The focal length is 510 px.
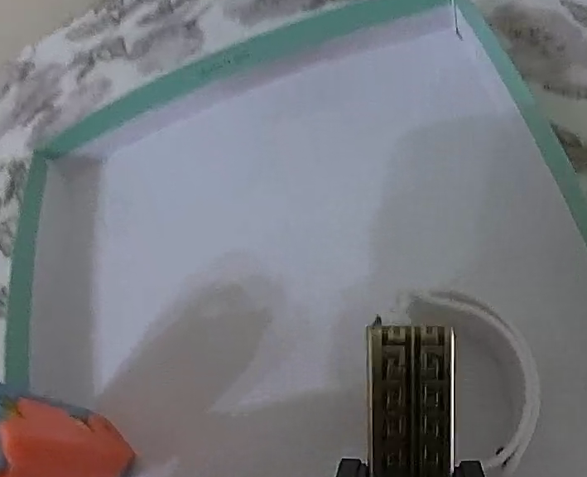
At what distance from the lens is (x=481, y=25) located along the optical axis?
0.196 m

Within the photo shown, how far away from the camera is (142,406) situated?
191 millimetres

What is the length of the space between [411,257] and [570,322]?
61 millimetres

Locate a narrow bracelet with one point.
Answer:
(410,445)

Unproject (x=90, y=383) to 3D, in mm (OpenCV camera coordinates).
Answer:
(-91, 58, 206)

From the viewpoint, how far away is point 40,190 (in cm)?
25.2

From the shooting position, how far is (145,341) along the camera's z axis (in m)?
0.204

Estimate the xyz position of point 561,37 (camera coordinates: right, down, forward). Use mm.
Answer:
(125, -107, 217)

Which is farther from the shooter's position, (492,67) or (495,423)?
(492,67)

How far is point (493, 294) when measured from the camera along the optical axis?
0.164 metres

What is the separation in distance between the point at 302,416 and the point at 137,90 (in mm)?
178

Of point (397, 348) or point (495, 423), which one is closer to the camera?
point (397, 348)

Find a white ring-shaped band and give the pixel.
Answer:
(516, 387)

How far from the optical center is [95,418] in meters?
0.182

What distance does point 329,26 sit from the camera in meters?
0.231

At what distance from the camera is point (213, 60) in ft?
0.782

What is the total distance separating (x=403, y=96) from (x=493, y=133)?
45 millimetres

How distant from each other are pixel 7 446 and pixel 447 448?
0.124m

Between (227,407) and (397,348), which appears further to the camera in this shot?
(227,407)
